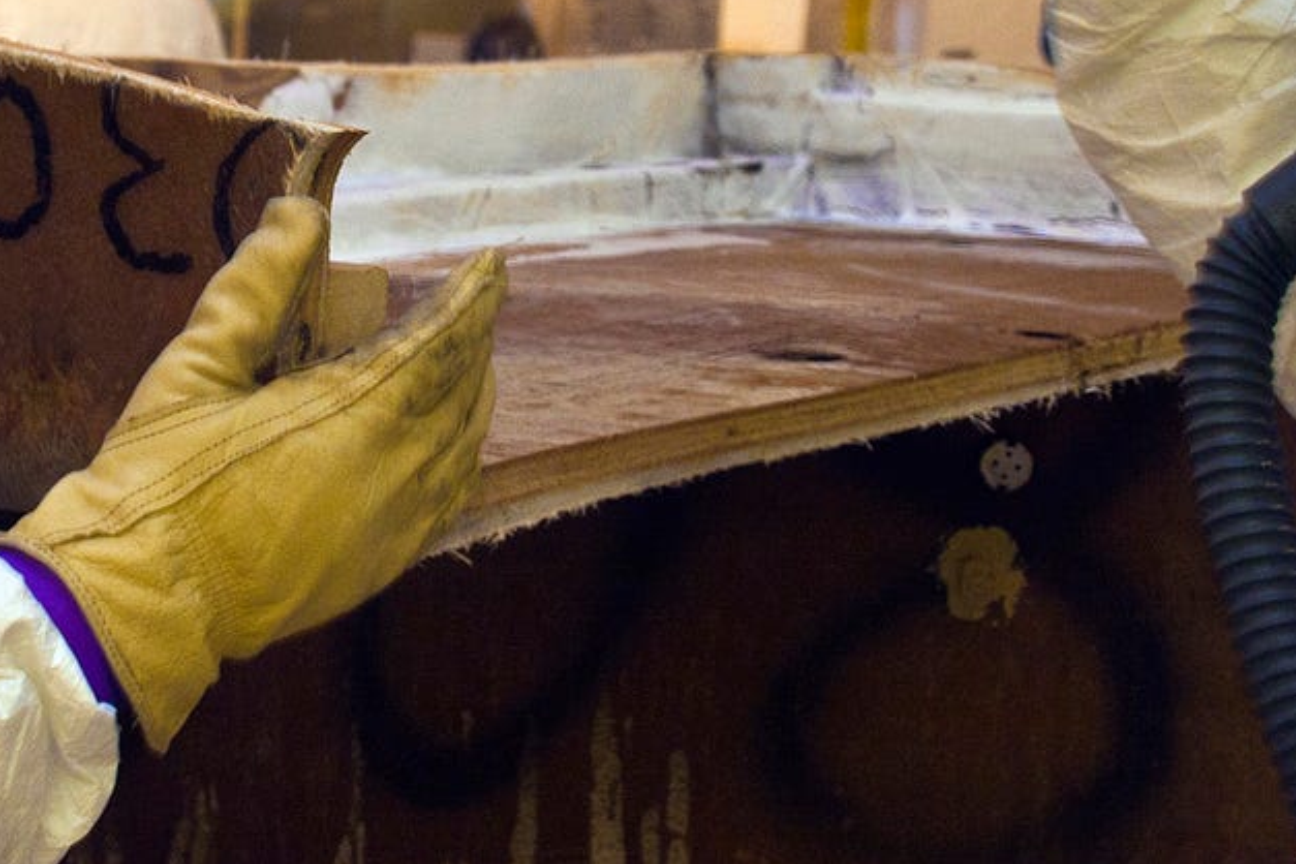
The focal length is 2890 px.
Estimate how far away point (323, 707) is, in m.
1.467
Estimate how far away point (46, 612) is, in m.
1.057
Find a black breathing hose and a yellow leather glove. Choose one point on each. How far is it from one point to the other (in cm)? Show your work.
Black breathing hose: pixel (1263, 503), depth: about 123.6 cm
Yellow leather glove: pixel (267, 470), depth: about 109.9 cm
Gap across the image: about 42.2 cm
Depth gap = 123.6 - 109.9 = 13.7 cm
Straight-line distance = sqrt(gap across the image^2 + depth gap^2) = sqrt(42.2^2 + 13.7^2) = 44.4 cm
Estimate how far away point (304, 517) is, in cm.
110.4
